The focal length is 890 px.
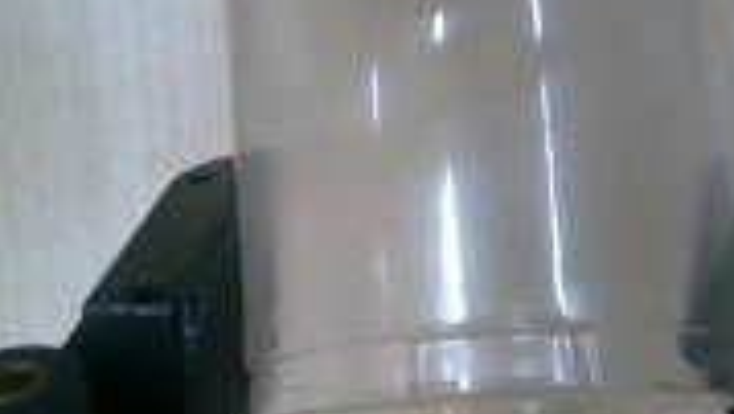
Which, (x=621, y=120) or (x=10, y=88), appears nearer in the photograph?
(x=621, y=120)

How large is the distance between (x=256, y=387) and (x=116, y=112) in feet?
0.495

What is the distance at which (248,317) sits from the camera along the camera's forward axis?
0.279 feet

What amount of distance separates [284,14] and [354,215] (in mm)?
21

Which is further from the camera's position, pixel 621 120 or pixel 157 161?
pixel 157 161

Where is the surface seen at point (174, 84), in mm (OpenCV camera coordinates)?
(-47, -30, 219)

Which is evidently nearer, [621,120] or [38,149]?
[621,120]

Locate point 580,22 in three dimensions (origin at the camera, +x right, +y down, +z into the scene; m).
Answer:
(0.018, -0.016, 0.076)

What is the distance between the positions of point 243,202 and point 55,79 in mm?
152

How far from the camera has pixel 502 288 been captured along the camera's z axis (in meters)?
0.072

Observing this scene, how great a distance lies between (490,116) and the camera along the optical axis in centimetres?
7.5

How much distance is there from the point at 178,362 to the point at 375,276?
1.7 cm

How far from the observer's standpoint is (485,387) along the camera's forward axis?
0.072m

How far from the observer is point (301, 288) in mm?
79

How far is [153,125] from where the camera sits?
21.9cm

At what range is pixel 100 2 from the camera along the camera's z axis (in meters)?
0.221

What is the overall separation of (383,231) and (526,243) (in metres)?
0.012

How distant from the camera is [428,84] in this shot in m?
0.076

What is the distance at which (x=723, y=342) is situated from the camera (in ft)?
0.258

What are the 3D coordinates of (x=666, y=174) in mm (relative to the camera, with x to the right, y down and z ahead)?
(26, -3, 77)

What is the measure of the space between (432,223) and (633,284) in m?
0.018
